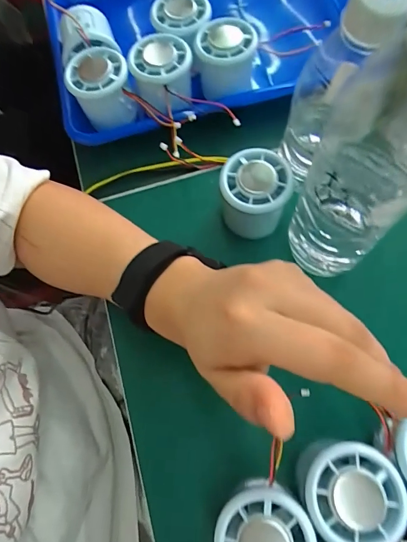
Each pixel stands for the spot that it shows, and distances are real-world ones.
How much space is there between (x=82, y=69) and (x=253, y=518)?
0.381 metres

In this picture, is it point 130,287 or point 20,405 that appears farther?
point 20,405

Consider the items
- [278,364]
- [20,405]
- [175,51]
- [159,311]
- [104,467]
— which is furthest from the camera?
[104,467]

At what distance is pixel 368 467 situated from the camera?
0.728 ft

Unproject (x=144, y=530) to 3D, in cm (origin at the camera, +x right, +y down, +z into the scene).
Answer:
(-6.1, 26.6, 38.2)

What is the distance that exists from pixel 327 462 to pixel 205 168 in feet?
0.866

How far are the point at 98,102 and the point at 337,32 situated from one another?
8.46 inches

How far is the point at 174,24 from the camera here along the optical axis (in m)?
0.342

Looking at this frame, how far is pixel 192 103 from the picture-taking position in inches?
13.49

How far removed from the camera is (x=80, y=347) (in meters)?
0.431

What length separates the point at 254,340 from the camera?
158 mm

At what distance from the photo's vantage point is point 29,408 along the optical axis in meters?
0.310

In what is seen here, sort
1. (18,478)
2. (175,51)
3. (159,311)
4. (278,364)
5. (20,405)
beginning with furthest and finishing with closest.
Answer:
(175,51), (20,405), (18,478), (159,311), (278,364)

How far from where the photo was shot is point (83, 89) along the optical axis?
0.337 meters

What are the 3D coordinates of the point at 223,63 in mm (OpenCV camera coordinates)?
(18, -182, 327)

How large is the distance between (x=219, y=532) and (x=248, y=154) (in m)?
0.260

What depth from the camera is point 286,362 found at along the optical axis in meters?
0.156

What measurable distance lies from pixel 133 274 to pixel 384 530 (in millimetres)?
210

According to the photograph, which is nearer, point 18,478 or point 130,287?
point 130,287

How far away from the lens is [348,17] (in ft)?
0.633

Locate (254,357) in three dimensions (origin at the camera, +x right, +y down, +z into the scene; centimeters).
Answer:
(2.2, 3.7, 15.9)

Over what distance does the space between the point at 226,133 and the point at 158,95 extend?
0.070 m

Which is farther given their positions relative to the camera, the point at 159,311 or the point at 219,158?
the point at 219,158
